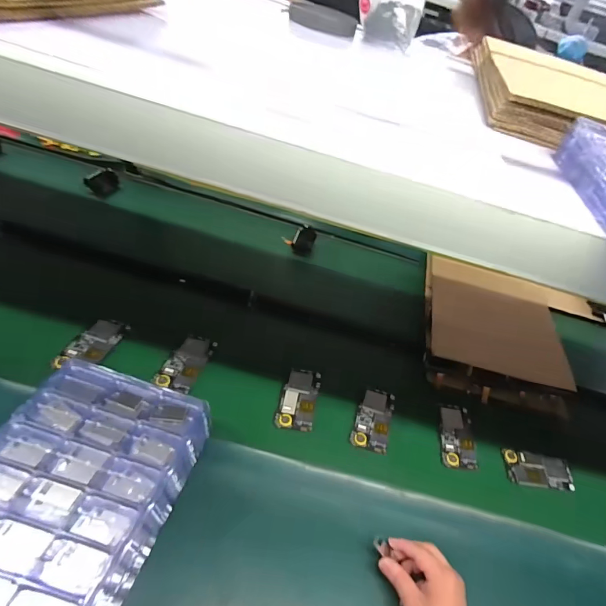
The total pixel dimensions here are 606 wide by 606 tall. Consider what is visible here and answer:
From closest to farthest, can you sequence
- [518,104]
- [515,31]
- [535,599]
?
[518,104]
[535,599]
[515,31]

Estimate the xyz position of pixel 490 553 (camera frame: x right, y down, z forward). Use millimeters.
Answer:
(281, 377, 511)

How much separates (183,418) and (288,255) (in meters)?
0.553

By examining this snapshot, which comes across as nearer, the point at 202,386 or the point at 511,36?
the point at 202,386

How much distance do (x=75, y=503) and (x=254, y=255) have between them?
66.6cm

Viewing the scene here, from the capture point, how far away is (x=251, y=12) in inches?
25.56

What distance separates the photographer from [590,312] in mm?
971

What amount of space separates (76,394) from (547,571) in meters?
0.695

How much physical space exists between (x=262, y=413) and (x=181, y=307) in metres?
0.777

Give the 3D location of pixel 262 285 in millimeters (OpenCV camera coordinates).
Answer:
(-95, -38, 1005)

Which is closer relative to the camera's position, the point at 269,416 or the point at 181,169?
the point at 181,169

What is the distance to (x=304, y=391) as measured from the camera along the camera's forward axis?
0.679 metres

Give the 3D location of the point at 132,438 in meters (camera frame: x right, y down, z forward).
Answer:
(-0.216, 0.179, 0.512)

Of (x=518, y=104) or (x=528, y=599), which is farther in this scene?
(x=528, y=599)

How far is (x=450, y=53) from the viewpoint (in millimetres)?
677

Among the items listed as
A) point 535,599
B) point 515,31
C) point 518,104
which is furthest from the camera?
point 515,31

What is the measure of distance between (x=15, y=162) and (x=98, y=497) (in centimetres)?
100.8

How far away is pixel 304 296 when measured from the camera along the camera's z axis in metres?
0.992

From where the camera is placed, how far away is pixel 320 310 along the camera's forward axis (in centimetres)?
99.2

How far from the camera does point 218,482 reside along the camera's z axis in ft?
1.727

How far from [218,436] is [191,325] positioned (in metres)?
0.817

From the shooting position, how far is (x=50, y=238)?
0.939m

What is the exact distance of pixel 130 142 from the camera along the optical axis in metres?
0.465
